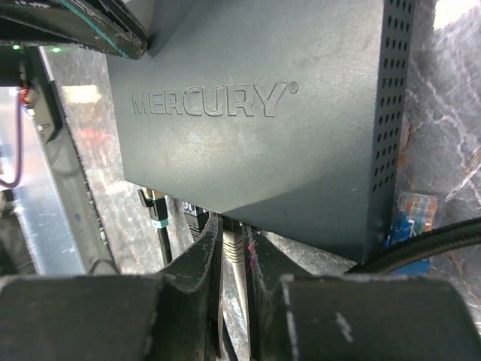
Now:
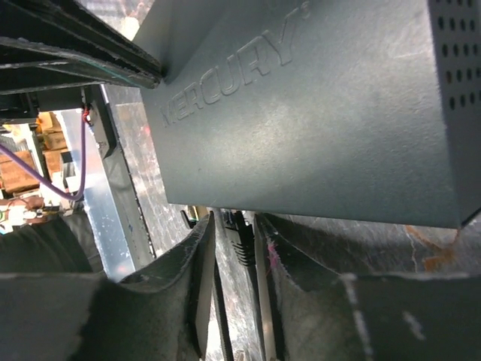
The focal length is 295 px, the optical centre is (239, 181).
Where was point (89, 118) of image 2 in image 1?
[28, 99]
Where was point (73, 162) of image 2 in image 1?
[2, 157]
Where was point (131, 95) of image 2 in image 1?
[85, 68]
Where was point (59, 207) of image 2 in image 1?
out of view
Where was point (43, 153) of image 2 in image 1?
out of view
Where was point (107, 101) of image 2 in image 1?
[51, 79]
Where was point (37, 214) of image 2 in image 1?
out of view
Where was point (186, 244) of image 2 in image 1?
on the gripper
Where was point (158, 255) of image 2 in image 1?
[110, 240]
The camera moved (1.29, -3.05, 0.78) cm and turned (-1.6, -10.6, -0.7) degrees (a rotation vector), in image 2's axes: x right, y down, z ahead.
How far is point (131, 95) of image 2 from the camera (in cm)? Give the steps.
Match in image 1: (85, 68)
Lens distortion: small
With the camera's turn undone = (85, 68) rotated by (1.6, 10.6, 0.7) degrees = (149, 66)
Shift in y = 66 - 95 = -29 px
Pixels from centre = 66 - 181 = -115 px
Depth = (focal length * move down - pixels from centre * move ahead) / shift = (295 * (-3.05) - (-115) * 0.78) / (-29) = (-899.75 - (-89.7)) / (-29) = -810.05 / (-29) = 27.9 cm
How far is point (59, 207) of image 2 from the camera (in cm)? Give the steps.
Match in image 1: out of view, so can't triangulate
Depth: about 94.6 cm
